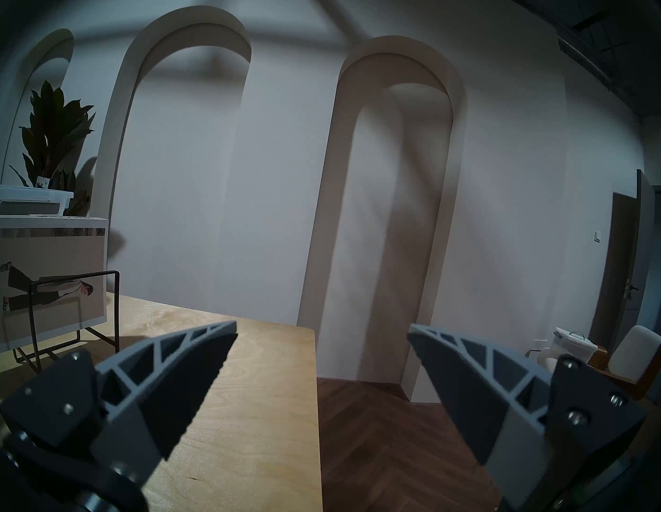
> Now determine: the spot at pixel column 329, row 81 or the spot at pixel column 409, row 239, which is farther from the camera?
the spot at pixel column 409, row 239
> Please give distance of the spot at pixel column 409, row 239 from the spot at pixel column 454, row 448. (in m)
1.21 m
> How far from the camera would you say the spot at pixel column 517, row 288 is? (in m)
1.57 m
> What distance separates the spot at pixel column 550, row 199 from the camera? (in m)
1.53 m
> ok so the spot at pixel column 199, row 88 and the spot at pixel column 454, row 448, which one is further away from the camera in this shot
the spot at pixel column 199, row 88
